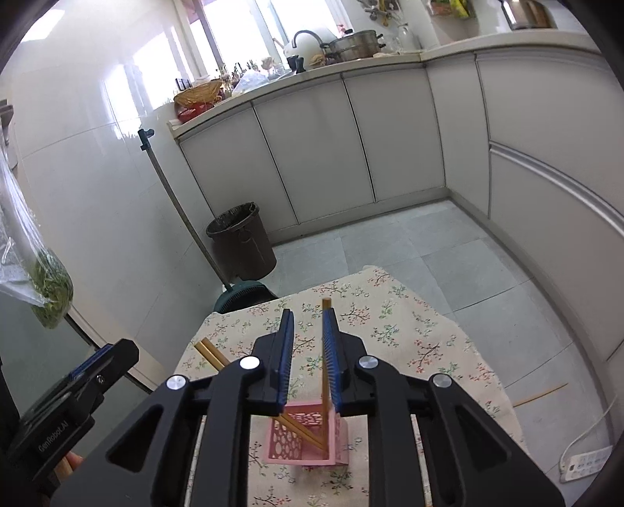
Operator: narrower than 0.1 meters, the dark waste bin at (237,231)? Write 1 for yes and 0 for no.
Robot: 0
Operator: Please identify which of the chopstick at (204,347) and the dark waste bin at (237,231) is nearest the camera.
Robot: chopstick
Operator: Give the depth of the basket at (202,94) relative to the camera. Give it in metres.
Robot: 0.885
